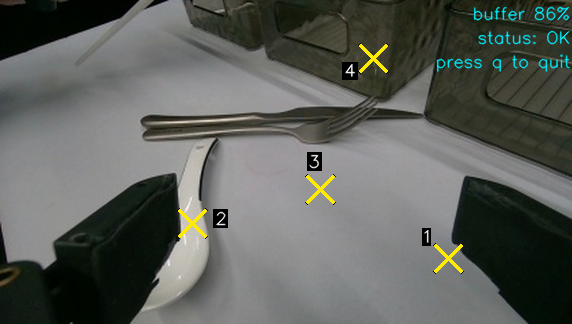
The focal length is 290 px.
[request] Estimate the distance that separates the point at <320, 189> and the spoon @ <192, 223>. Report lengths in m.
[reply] 0.079 m
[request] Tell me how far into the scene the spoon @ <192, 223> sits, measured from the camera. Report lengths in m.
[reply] 0.169 m
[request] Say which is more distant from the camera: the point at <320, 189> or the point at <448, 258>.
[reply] The point at <320, 189>
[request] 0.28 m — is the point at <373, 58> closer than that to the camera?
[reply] Yes
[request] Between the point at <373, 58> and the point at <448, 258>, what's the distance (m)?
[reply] 0.143 m
